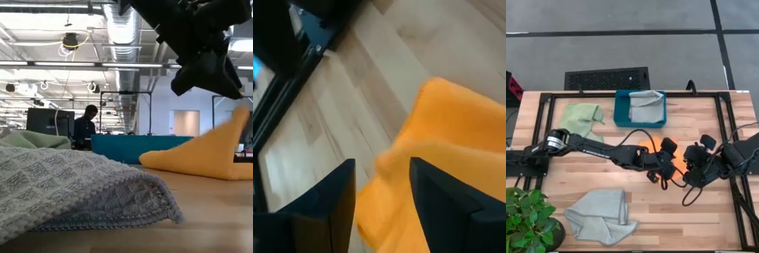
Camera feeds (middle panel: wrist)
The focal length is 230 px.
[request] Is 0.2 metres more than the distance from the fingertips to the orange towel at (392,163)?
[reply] Yes.
